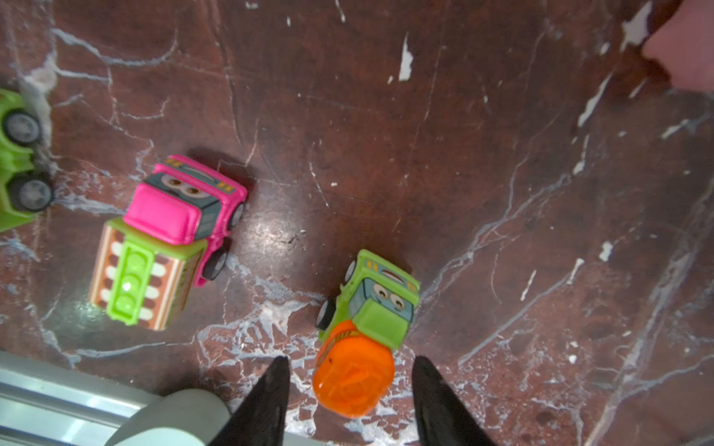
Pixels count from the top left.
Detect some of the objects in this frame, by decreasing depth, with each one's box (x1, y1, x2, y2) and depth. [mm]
- green toy car: [316, 249, 420, 350], 89 mm
- green and orange toy truck: [313, 249, 420, 418], 87 mm
- pink toy truck: [90, 155, 247, 330], 78 mm
- pink object: [124, 155, 247, 287], 77 mm

